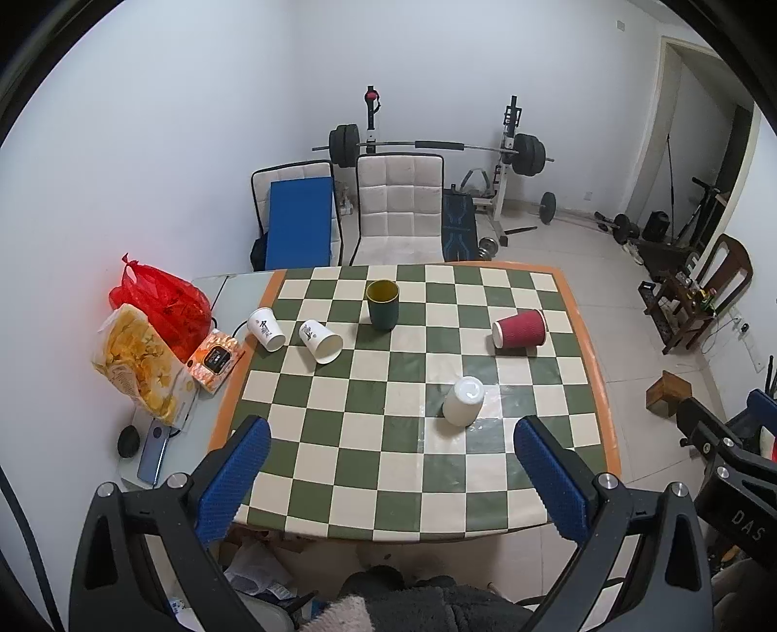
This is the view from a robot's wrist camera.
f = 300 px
larger camera distance the white cup at <464, 401> or the red cup at <519, 329> = The red cup
the red bag at <162, 304> camera range = 567 millimeters
farther from camera (the snack bag at <138, 364> vs the worktop) = The worktop
grip width for the green cup at <383, 305> = 67 millimeters
the phone depth (from camera) = 488 millimeters
the green cup at <383, 305> actual length = 122 millimeters
